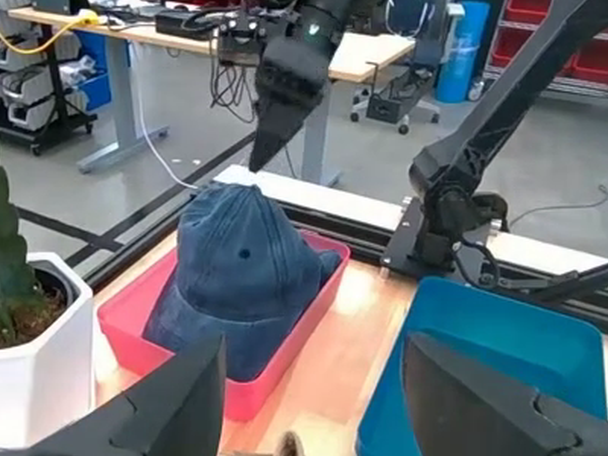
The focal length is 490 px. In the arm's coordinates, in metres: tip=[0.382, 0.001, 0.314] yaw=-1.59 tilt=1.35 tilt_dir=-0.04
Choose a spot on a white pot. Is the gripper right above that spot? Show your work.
White pot: pixel (15, 391)
Spot straight below the gripper: below the image
Gap right in the image ≈ -0.186 m
Gap up in the image ≈ 0.179 m
Image right, in the arm's axes = (cos(yaw), sin(yaw)) = (cos(-1.59), sin(-1.59)) = (-0.019, -1.000)
Image up, in the arm's axes = (-sin(yaw), cos(yaw)) = (1.000, -0.019)
Move = gap right × image right + gap up × image up = -0.186 × (-0.019, -1.000) + 0.179 × (1.000, -0.019) = (0.183, 0.183) m
New position = tip + move = (0.382, 0.001) + (0.183, 0.183) = (0.565, 0.184) m
Distance to move = √(0.183² + 0.183²) = 0.259 m
Lined up (within 0.02 m)? 0.259 ≥ 0.02, so no
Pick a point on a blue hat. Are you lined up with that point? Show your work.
Blue hat: pixel (248, 277)
Spot straight below the gripper: below the image
Gap right in the image ≈ -0.017 m
Gap up in the image ≈ 0.314 m
Image right, in the arm's axes = (cos(yaw), sin(yaw)) = (cos(-1.59), sin(-1.59)) = (-0.019, -1.000)
Image up, in the arm's axes = (-sin(yaw), cos(yaw)) = (1.000, -0.019)
Move = gap right × image right + gap up × image up = -0.017 × (-0.019, -1.000) + 0.314 × (1.000, -0.019) = (0.314, 0.011) m
New position = tip + move = (0.382, 0.001) + (0.314, 0.011) = (0.696, 0.012) m
Distance to move = √(0.314² + 0.011²) = 0.314 m
Lined up (within 0.02 m)? 0.314 ≥ 0.02, so no
